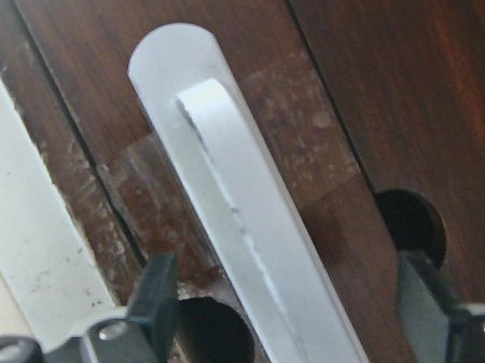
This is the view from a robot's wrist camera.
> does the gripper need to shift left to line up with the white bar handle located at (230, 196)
Yes
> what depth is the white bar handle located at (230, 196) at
13.1 centimeters
